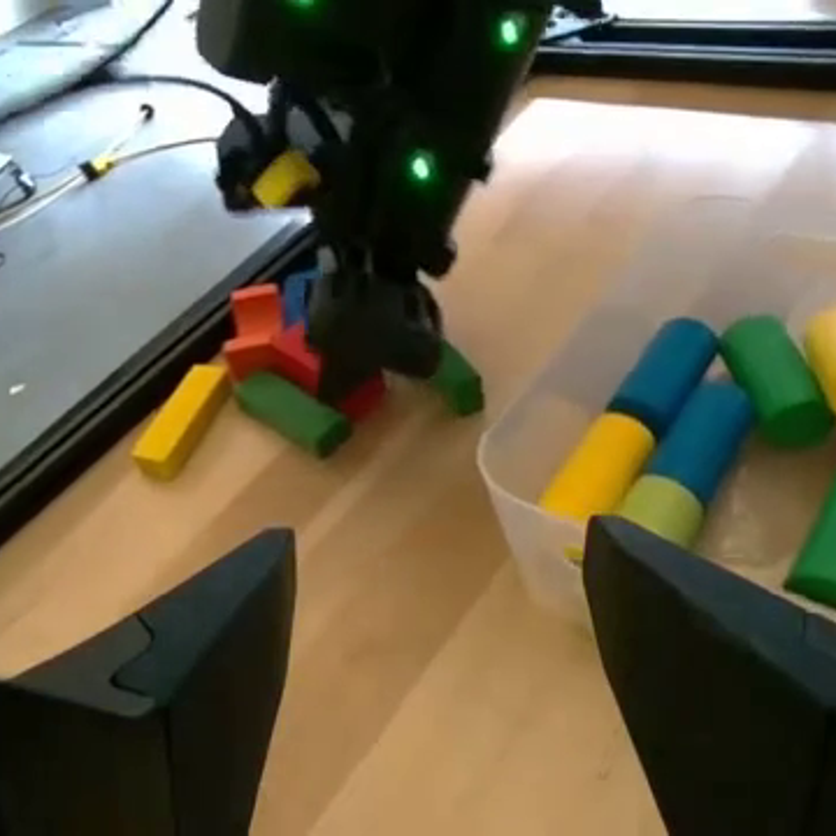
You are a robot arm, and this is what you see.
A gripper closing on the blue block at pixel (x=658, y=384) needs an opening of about 1 inch.
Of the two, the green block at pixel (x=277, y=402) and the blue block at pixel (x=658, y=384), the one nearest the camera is the blue block.
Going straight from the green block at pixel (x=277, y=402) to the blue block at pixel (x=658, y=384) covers 8 inches.
